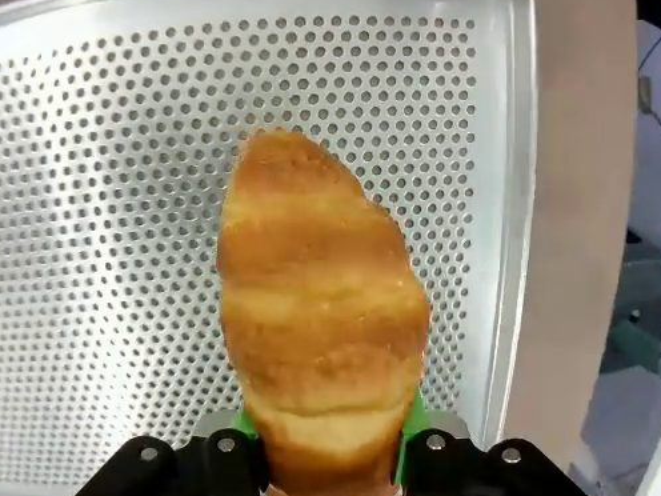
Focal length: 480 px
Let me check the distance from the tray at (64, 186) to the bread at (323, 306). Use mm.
170
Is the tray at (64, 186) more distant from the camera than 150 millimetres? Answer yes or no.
Yes.
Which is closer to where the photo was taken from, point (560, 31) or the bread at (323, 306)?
bread at (323, 306)
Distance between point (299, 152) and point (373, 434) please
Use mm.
66
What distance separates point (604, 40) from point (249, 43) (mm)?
191
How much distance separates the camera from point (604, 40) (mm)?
220
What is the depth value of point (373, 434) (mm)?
104
